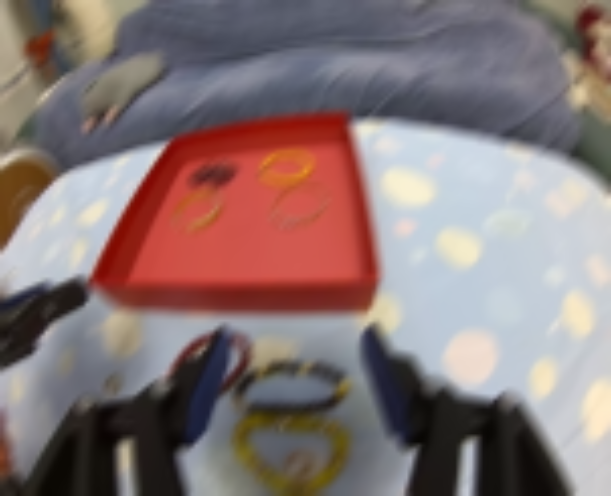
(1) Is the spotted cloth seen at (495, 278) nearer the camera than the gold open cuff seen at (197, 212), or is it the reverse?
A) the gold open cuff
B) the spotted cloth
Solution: B
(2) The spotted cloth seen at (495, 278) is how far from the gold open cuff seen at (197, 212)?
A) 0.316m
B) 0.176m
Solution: A
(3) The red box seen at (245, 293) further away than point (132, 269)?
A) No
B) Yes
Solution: A
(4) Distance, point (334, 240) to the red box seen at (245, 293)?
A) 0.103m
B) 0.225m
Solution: A
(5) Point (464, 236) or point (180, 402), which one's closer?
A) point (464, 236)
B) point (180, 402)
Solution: B
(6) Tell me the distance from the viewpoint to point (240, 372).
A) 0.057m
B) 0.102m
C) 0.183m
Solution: C
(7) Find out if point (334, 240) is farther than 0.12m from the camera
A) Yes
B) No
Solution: A
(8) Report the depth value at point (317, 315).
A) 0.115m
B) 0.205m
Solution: B
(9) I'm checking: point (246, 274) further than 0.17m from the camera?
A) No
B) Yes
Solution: B
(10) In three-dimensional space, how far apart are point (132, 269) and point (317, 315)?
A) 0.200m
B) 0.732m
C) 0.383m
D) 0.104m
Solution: A
